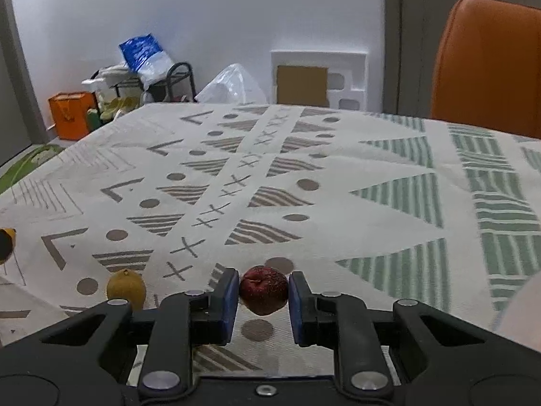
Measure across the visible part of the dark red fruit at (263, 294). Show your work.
Real span: about 1.9 cm
Edge pixels: (263, 265), (263, 315)
Span in the image = 315 - 265 = 50 px
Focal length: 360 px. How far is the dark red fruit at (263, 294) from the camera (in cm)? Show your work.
Distance = focal length * real span / span in the image = 360 * 1.9 / 50 = 13.7 cm
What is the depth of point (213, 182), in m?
0.317
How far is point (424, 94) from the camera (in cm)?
145.4
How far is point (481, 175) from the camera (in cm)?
28.1
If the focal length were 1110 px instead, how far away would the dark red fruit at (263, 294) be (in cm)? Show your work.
Distance = focal length * real span / span in the image = 1110 * 1.9 / 50 = 42.2 cm
